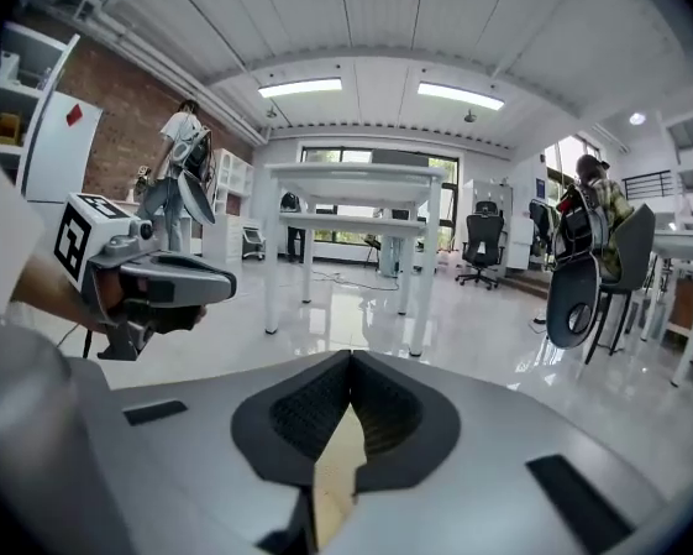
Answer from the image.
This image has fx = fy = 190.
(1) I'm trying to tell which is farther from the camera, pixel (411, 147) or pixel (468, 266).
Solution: pixel (411, 147)
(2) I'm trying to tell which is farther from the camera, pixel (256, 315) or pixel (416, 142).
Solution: pixel (416, 142)
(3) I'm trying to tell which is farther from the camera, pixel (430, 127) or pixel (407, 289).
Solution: pixel (430, 127)
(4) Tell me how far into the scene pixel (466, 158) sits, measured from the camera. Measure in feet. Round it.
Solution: ~10 ft
